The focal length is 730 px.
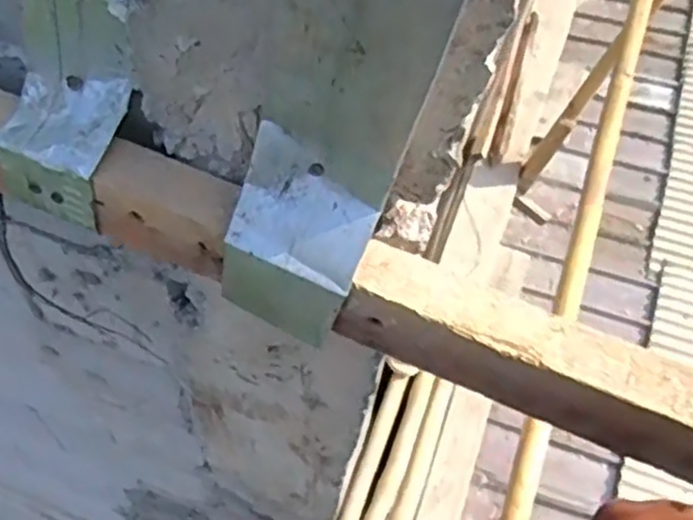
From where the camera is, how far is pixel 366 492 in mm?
2091

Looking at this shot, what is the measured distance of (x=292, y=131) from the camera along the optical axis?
1.105ft

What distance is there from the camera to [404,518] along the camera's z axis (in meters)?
2.196

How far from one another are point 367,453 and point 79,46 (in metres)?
1.858

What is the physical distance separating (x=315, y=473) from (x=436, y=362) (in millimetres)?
412

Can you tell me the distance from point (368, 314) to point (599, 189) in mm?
1682

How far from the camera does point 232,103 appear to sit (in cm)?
34.9

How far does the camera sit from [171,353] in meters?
0.644

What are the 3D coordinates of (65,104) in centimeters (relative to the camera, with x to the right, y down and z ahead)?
(-15.3, -8.4, 38.8)

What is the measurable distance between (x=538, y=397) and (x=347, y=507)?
5.900 ft

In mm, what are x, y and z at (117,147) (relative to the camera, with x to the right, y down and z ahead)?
(-124, -61, 388)

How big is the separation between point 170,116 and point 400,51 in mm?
149

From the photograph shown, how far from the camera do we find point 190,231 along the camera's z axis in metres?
0.384

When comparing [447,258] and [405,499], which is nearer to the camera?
[405,499]

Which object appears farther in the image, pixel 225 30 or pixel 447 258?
pixel 447 258

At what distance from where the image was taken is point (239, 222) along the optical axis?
0.365 m

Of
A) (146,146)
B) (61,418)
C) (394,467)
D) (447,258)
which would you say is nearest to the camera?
(146,146)

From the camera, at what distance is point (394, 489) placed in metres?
2.162

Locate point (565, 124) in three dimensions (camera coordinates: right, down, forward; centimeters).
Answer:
(80.3, -49.9, 275.7)

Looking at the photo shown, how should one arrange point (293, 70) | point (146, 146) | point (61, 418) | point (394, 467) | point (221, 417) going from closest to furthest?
point (293, 70) < point (146, 146) < point (221, 417) < point (61, 418) < point (394, 467)

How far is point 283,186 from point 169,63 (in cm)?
7.8

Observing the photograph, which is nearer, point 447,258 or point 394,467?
point 394,467

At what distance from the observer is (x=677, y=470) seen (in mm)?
387
